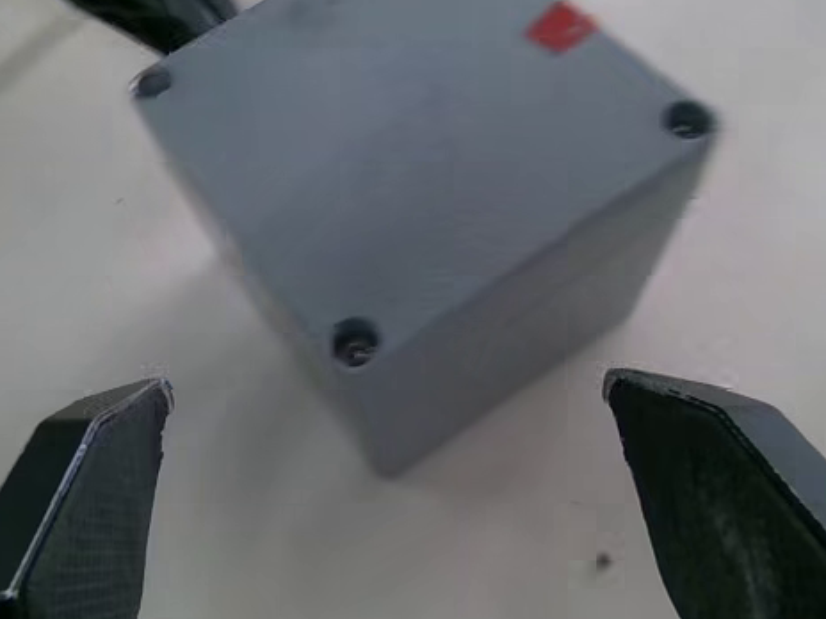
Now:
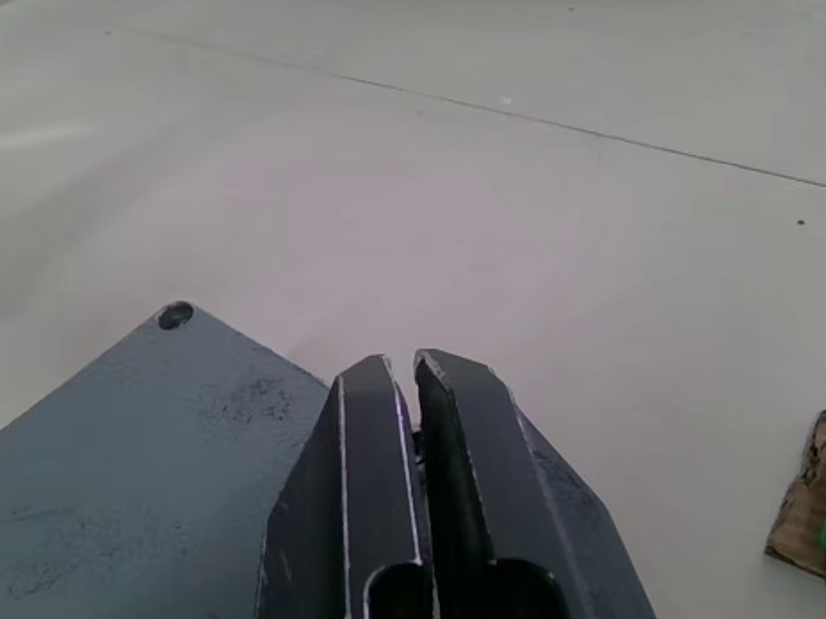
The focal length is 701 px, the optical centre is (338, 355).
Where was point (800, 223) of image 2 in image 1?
out of view
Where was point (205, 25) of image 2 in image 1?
out of view
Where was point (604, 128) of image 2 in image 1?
out of view
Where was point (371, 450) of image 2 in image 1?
on the gripper
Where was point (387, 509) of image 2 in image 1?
on the gripper
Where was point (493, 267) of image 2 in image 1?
out of view
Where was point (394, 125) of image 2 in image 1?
out of view
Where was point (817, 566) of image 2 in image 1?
out of view
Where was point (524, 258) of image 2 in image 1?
out of view
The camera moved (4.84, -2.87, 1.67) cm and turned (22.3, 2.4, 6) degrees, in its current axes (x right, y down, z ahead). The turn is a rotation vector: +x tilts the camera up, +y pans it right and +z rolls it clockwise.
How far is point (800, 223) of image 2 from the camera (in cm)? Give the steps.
Same point in image 1: out of view, so can't triangulate
Depth by eye ~ 19.7 cm
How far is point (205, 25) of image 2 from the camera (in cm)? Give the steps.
Same point in image 1: out of view, so can't triangulate
Depth by eye ~ 41.0 cm
